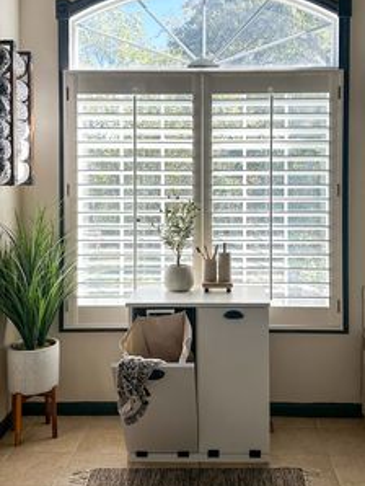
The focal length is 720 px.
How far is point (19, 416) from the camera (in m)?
3.889
